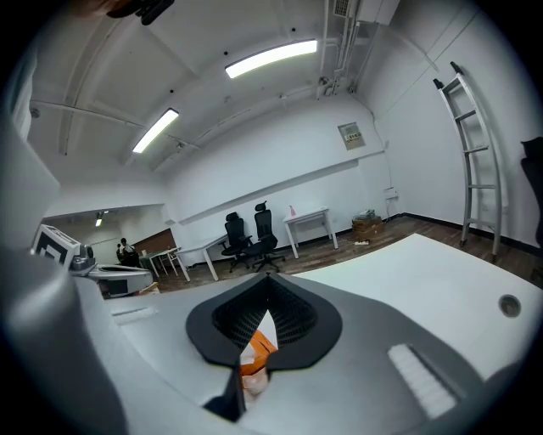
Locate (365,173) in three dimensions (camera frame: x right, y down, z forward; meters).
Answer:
(1.634, -0.685, 1.910)

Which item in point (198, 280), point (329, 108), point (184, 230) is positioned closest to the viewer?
point (329, 108)

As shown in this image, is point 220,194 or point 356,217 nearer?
point 356,217

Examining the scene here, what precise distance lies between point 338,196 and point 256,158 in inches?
64.42

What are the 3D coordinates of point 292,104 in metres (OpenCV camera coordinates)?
(0.388, -2.054, 1.987)

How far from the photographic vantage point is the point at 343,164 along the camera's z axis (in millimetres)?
2004

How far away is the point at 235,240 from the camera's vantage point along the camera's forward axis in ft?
8.31

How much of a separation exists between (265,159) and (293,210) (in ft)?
3.49

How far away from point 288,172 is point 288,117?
3.474 ft

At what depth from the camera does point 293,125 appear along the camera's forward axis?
2.06m

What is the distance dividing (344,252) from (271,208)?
1.46 m

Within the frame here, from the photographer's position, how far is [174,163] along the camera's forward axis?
104.70 inches

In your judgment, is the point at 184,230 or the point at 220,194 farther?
the point at 184,230

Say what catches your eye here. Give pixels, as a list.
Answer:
- box [254,348]

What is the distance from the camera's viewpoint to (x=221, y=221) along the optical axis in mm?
2727

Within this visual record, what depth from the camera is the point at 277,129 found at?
2.13 meters

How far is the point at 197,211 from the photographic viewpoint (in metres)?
2.77

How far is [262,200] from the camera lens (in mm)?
2455
